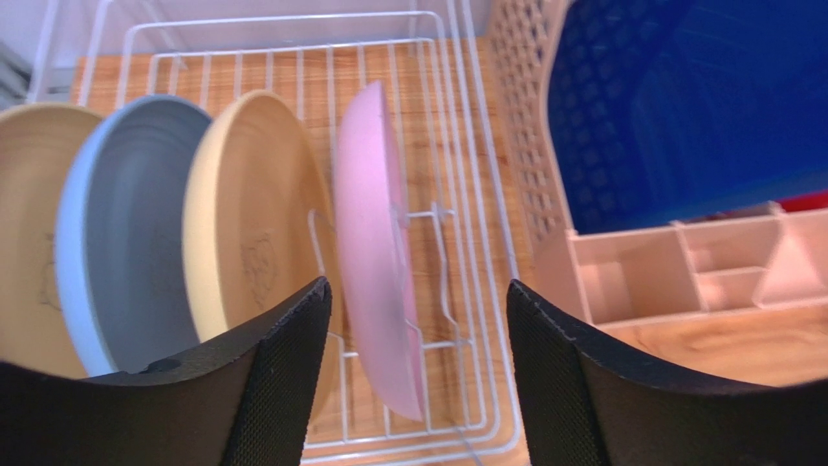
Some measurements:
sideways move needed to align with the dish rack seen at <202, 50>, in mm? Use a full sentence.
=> With respect to the gripper tips, the lateral displacement of the dish rack seen at <202, 50> is 224 mm left.
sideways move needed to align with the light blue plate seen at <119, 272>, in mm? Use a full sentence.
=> With respect to the gripper tips, the lateral displacement of the light blue plate seen at <119, 272> is 129 mm left.
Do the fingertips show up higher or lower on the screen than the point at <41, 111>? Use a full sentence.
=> In the image, the fingertips appear lower than the point at <41, 111>.
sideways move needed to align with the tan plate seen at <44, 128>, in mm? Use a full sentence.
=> With respect to the gripper tips, the lateral displacement of the tan plate seen at <44, 128> is 192 mm left.
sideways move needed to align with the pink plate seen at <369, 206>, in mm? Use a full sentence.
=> With respect to the gripper tips, the lateral displacement of the pink plate seen at <369, 206> is 21 mm left.
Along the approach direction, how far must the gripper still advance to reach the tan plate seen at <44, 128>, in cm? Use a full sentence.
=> Measured along the approach axis, the fingertips are short of the tan plate seen at <44, 128> by 9.6 cm.
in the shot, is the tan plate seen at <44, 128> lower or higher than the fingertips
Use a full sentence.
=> The tan plate seen at <44, 128> is higher in the shot.
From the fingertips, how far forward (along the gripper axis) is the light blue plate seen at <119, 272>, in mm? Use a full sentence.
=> Along where the gripper points, the separation between its tips and the light blue plate seen at <119, 272> is 21 mm.
